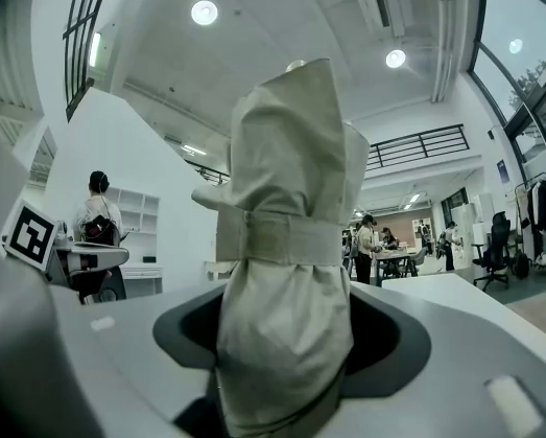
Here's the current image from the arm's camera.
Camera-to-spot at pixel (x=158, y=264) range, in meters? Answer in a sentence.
The spot at pixel (x=158, y=264) sits about 2.3m away.
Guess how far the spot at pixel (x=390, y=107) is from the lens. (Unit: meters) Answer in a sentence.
I'd estimate 3.3m.
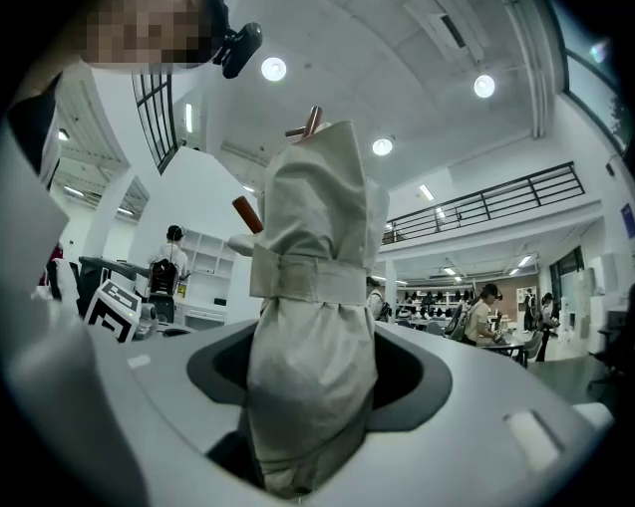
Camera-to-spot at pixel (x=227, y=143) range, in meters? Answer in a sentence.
The spot at pixel (x=227, y=143) sits about 4.5m away.
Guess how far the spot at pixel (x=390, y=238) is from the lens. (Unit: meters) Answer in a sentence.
I'd estimate 4.5m.
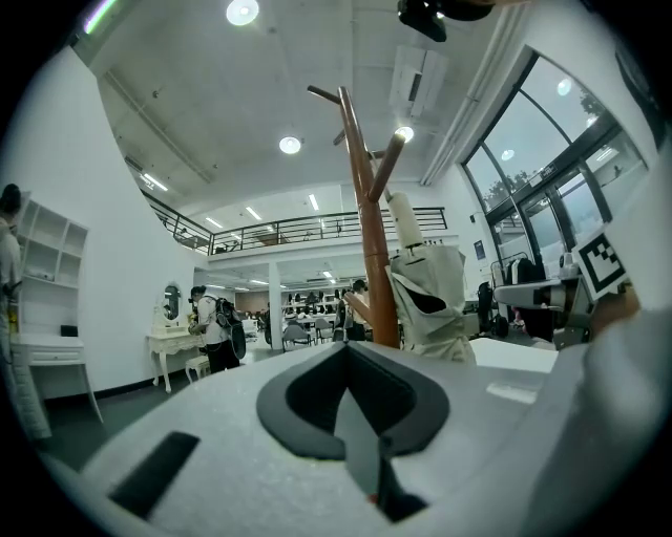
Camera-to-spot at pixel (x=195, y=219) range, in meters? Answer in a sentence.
The spot at pixel (x=195, y=219) sits about 6.1m away.
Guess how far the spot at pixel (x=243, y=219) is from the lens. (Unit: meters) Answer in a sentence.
I'd estimate 6.9m.
